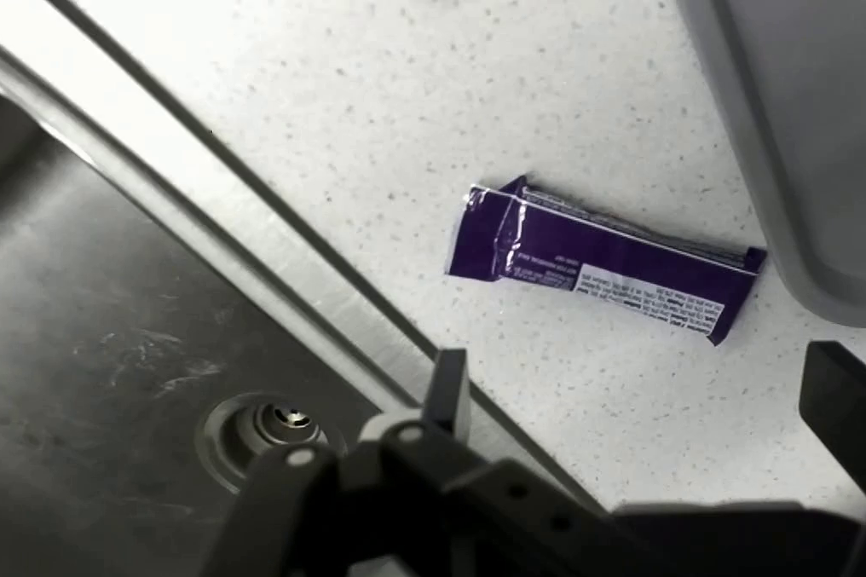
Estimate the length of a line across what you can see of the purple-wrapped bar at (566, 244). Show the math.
Actual size ≈ 13.4 cm
Edge pixels: (461, 217), (748, 293)
Size in the image = √((748 − 461)² + (293 − 217)²) = 297 px
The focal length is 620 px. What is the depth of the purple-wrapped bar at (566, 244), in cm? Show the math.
Depth = focal length × actual size ÷ size in the image = 620 × 13.4 ÷ 297 = 28.0 cm
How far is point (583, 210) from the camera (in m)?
0.277
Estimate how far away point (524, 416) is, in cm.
33.0
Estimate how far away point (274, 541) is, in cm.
8.6
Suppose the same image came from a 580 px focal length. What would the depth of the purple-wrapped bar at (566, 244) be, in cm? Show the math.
Depth = focal length × actual size ÷ size in the image = 580 × 13.4 ÷ 297 = 26.2 cm
